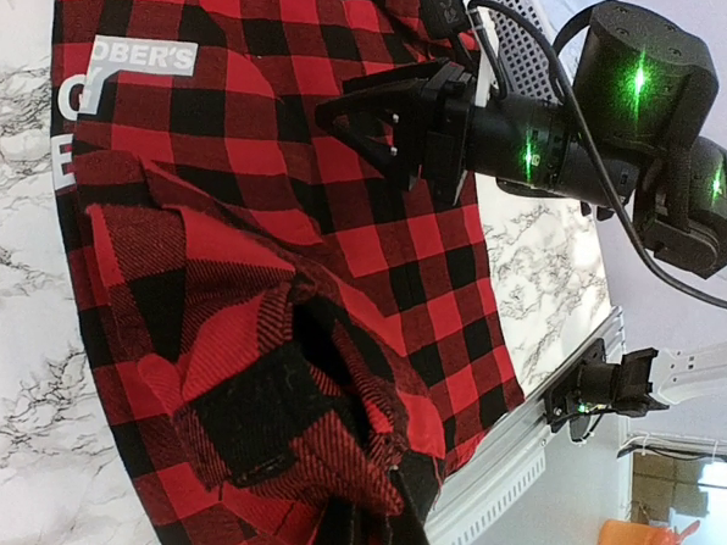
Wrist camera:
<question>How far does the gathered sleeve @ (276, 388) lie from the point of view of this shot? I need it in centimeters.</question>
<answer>Roughly 7.8 cm</answer>
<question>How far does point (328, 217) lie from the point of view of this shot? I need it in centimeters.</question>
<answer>Roughly 32.9 cm</answer>
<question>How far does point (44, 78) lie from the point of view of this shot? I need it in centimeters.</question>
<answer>Roughly 20.9 cm</answer>
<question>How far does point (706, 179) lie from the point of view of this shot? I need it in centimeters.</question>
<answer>Roughly 17.9 cm</answer>
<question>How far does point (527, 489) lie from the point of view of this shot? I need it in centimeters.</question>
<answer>Roughly 46.7 cm</answer>
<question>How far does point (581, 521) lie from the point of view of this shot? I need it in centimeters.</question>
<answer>Roughly 56.5 cm</answer>
